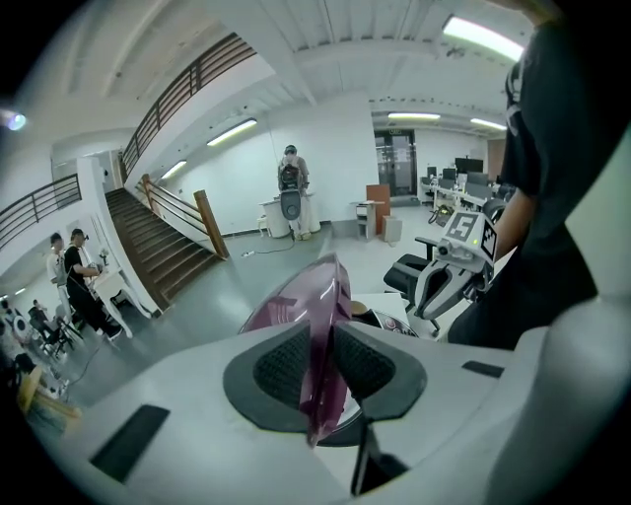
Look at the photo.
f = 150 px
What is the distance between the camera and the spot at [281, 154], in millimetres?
2660 mm.
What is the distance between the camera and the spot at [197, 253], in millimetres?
2273 mm.
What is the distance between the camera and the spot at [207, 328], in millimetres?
1159 mm.
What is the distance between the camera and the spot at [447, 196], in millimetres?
3114 mm.
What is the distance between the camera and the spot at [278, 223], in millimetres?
2905 mm.
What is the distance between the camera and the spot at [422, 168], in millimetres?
4025 mm.
